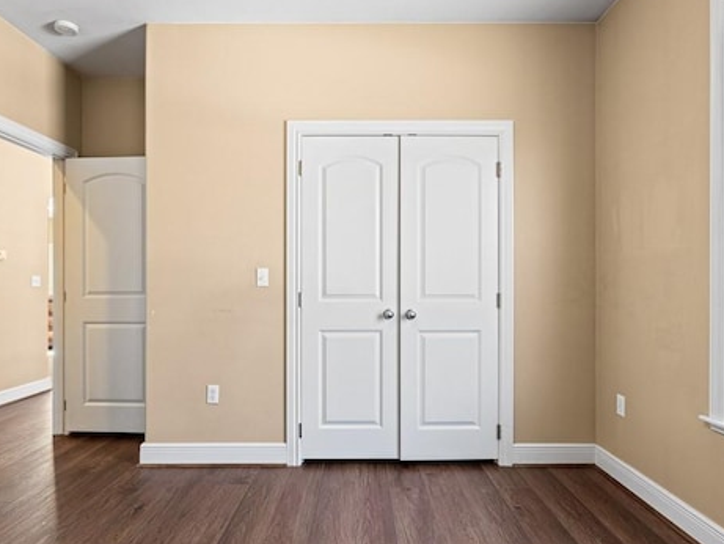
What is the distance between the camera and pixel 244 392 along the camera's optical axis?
10.5 ft

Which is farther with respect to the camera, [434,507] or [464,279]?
[464,279]

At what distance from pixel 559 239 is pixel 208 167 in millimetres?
2279

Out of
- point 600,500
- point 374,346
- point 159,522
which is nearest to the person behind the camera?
point 159,522

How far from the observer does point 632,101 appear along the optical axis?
3.00 metres

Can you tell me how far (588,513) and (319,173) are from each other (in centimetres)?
238

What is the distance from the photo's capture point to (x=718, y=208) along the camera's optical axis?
230cm

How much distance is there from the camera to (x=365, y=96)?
332cm

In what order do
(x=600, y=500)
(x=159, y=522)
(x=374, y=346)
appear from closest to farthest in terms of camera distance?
(x=159, y=522)
(x=600, y=500)
(x=374, y=346)

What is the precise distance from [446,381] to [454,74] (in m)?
1.94

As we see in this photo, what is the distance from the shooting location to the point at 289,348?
126 inches

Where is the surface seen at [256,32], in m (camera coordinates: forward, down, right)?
(3.28, -1.52, -0.68)

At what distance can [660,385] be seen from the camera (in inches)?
106

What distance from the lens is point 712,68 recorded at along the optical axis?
2.35 metres

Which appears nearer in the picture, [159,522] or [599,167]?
[159,522]

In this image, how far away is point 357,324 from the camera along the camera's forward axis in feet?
10.7

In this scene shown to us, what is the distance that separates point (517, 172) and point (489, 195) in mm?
233

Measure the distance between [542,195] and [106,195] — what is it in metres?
3.08

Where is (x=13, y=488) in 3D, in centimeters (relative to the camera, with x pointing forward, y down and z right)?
(269, 122, -196)

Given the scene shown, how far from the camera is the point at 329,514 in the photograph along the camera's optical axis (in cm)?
249

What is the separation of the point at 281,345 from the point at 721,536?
2.31m

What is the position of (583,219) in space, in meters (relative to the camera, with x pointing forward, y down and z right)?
(3.40, -0.33, 1.39)

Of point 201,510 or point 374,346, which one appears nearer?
point 201,510
